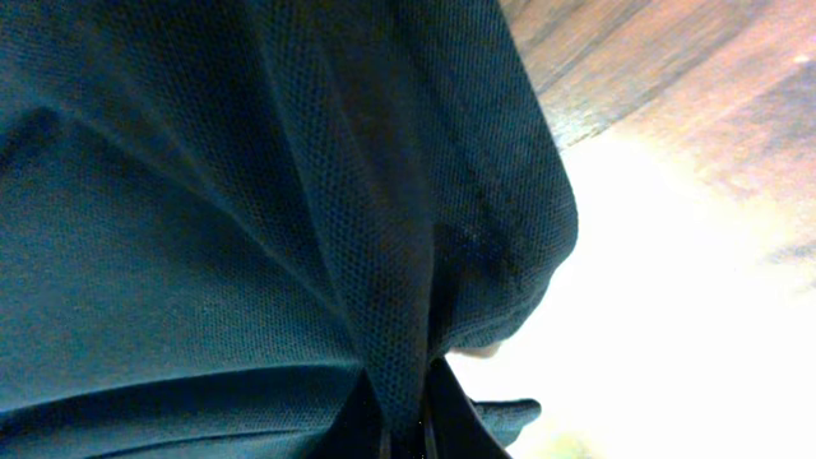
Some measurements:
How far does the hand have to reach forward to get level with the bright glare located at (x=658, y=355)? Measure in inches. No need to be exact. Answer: Still 1 in.
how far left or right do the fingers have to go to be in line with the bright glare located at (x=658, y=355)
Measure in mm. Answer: 80 mm to the right.
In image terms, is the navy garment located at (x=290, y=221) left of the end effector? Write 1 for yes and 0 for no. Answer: 1
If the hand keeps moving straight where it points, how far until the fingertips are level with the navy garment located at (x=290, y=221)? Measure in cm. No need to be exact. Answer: 2 cm in the pointing direction.
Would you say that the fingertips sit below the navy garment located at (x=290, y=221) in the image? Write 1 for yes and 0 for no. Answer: 1.
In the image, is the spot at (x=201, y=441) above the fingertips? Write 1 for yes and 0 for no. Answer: 0.
